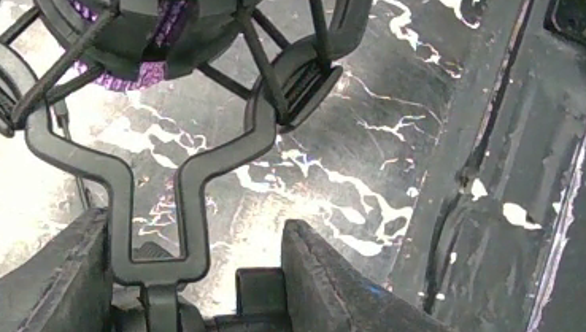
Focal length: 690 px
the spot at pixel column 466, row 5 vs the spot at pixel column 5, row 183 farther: spot at pixel column 466, row 5
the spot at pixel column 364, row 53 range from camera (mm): 449
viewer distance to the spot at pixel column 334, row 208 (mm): 429
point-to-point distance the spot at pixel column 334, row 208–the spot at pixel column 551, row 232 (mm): 150
